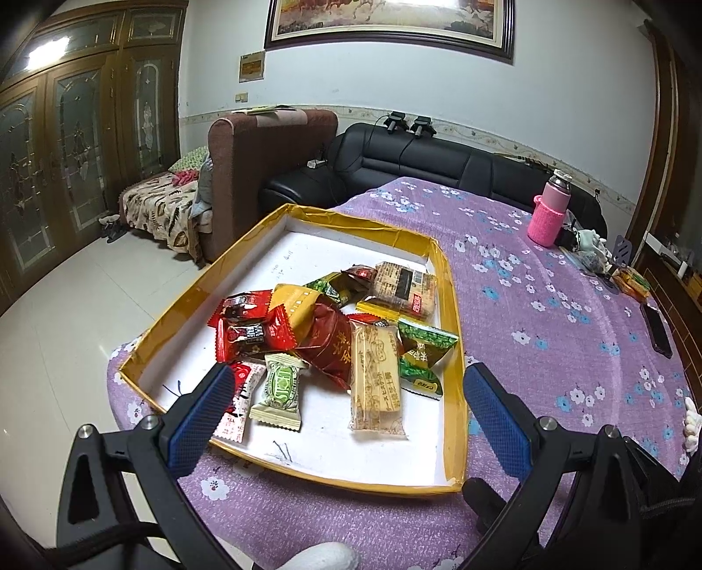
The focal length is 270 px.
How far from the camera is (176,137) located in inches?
88.19

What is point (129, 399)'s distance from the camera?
0.153m

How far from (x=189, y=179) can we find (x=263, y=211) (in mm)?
925

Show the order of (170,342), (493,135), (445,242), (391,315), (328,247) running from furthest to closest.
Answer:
1. (493,135)
2. (445,242)
3. (328,247)
4. (391,315)
5. (170,342)

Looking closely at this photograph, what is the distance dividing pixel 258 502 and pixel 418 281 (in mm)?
262

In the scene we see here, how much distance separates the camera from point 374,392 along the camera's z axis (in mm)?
180

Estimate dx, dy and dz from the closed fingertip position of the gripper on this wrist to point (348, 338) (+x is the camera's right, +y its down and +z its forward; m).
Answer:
(0.001, 0.003, 0.073)

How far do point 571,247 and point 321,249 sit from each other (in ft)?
2.025

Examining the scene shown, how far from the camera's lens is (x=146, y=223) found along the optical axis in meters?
1.588

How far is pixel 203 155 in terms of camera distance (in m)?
1.890

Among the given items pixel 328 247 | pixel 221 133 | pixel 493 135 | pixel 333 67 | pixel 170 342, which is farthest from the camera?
pixel 333 67

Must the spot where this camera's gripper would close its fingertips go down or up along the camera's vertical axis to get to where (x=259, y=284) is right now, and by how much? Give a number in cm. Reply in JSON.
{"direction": "up", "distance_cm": 4.0}

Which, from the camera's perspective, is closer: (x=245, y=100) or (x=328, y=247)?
(x=328, y=247)

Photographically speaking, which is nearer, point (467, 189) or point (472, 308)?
point (472, 308)

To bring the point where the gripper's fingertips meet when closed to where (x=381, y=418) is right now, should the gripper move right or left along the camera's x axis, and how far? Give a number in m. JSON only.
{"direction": "right", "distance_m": 0.023}

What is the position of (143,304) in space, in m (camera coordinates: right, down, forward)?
(-1.169, 0.087, 1.217)

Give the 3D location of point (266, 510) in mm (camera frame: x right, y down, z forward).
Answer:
(-50, 134, 117)

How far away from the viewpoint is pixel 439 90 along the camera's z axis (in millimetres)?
1303

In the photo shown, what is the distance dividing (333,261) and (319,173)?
4.313 feet

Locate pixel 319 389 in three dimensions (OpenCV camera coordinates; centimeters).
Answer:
(-2.2, 7.6, 19.4)

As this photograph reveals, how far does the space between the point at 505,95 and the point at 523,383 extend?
177.2 centimetres

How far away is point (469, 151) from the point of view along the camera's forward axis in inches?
52.17

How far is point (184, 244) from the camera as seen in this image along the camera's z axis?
1488 millimetres

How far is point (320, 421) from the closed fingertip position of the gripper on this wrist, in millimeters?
74

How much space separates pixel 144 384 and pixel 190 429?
0.431 ft

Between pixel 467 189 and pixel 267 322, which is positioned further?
pixel 467 189

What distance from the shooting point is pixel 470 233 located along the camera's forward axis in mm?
490
